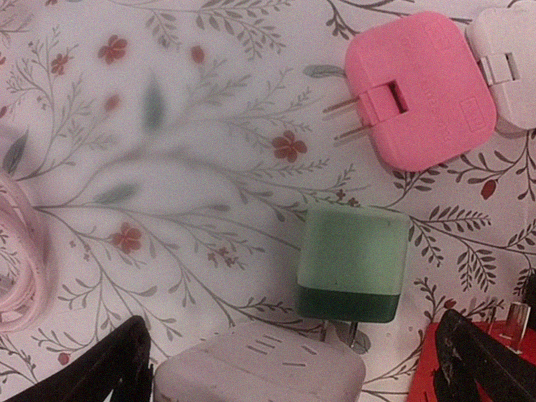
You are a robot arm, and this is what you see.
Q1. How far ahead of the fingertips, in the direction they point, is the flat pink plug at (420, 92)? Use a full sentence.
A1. The forward distance from the fingertips along the gripper's pointing direction to the flat pink plug at (420, 92) is 6.9 cm.

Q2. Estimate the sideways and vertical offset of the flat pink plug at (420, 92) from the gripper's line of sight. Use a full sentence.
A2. Aligning the claw with the flat pink plug at (420, 92) in the gripper frame takes 5.4 cm right and 5.9 cm up.

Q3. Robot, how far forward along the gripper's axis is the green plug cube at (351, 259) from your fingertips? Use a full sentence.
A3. The forward distance from the fingertips along the gripper's pointing direction to the green plug cube at (351, 259) is 3.1 cm.

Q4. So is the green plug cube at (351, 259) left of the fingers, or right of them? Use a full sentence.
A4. To center on the green plug cube at (351, 259), the arm must translate right.

